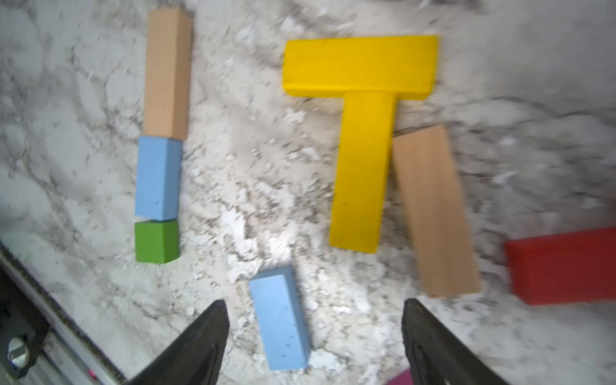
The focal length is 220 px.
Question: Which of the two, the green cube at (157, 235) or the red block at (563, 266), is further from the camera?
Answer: The green cube

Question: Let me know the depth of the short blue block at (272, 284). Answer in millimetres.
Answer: 148mm

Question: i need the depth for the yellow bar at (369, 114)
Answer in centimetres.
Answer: 13.1cm

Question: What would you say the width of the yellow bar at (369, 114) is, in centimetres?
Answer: 3.0cm

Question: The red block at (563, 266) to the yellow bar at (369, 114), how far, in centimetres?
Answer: 12.4cm

